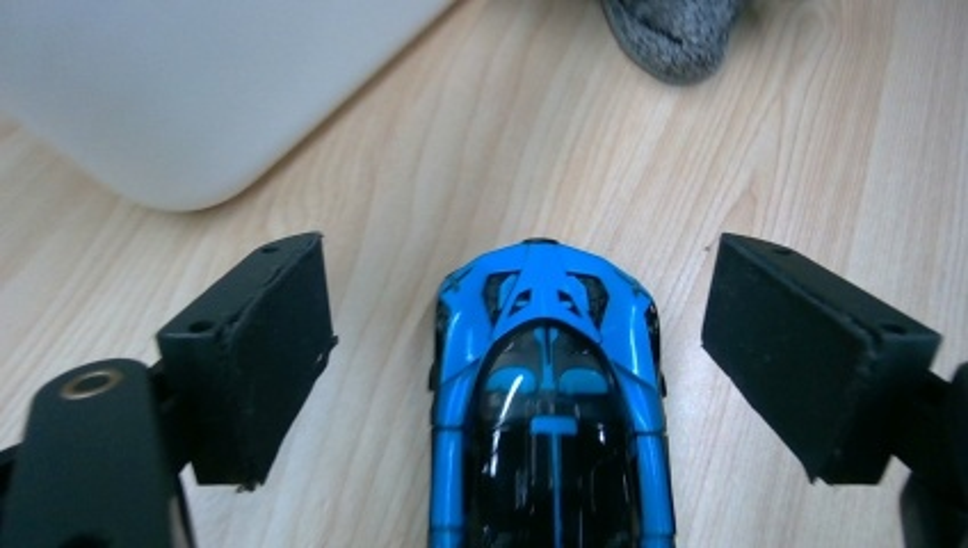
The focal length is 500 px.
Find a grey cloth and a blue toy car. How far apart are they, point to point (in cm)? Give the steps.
Grey cloth: pixel (670, 33), depth ≈ 19.9 cm
Blue toy car: pixel (549, 473), depth ≈ 12.1 cm
Offset across the image ≈ 15.8 cm
Depth offset = 19.9 − 12.1 = 7.8 cm
Distance = √(offset across the image² + depth offset²) = √(15.8² + 7.8²) = 17.6 cm
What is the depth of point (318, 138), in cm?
20.4
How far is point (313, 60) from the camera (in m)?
0.178
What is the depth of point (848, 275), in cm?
17.5
